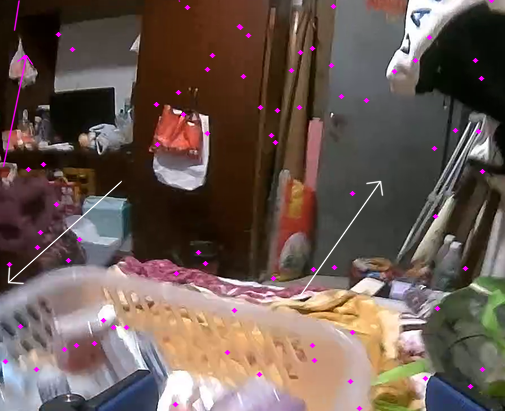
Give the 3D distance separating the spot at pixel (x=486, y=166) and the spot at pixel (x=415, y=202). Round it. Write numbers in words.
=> one hundred thirty-nine centimetres
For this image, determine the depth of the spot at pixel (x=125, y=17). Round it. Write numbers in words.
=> two hundred eighty-three centimetres
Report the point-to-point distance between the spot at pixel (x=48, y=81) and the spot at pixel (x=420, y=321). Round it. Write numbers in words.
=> three hundred twenty-two centimetres
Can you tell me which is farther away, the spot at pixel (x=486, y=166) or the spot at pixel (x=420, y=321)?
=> the spot at pixel (x=486, y=166)
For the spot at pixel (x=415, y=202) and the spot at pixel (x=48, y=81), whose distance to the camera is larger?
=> the spot at pixel (x=48, y=81)
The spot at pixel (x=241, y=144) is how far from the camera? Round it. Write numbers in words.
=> two hundred thirty-three centimetres
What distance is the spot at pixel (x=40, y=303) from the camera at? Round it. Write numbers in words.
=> thirty-three centimetres
